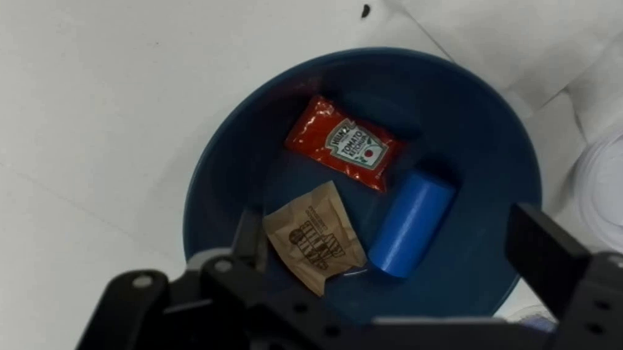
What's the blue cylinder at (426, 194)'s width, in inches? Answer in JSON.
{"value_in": 1.1}
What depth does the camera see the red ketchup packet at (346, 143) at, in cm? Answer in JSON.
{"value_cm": 25.5}
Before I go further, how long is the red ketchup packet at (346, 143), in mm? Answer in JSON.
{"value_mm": 58}
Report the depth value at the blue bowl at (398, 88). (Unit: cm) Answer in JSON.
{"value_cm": 24.2}
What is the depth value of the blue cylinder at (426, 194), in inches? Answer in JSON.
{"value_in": 10.1}
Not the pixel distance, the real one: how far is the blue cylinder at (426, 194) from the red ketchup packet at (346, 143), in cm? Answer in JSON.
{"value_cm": 5.4}
